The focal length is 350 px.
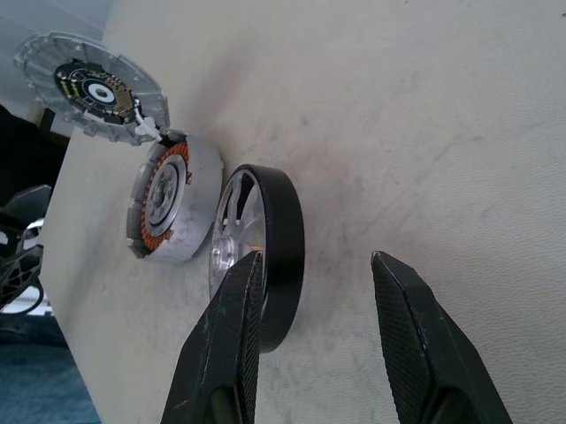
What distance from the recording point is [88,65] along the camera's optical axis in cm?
20.3

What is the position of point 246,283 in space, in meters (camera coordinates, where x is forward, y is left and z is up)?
(0.082, 0.008, -0.018)

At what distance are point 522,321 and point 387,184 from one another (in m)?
0.063

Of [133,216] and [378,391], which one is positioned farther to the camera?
[133,216]

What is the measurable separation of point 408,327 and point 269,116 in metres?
0.160

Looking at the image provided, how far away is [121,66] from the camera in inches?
7.78

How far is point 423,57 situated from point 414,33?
0.014 m

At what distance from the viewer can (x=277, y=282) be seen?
10.8 centimetres

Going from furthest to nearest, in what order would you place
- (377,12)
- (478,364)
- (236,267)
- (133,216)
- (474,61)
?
(133,216) → (377,12) → (474,61) → (236,267) → (478,364)

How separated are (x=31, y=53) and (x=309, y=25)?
6.28 inches

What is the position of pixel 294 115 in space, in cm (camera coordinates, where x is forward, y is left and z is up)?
(18.9, -0.8, 5.0)

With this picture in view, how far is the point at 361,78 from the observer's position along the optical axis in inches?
6.27

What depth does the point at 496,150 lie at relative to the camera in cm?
10.8

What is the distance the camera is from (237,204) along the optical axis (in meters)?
0.145

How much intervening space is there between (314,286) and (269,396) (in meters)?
0.053

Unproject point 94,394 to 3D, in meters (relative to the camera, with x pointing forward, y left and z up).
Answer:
(0.302, 0.164, -0.167)

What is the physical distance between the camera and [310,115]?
0.179m

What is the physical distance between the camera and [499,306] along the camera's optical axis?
0.096 metres

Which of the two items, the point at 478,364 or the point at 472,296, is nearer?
the point at 478,364

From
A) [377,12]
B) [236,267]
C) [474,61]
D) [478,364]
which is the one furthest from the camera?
[377,12]

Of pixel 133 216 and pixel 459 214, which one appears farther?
pixel 133 216

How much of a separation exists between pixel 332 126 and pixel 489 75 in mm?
67

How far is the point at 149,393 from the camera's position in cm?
22.9
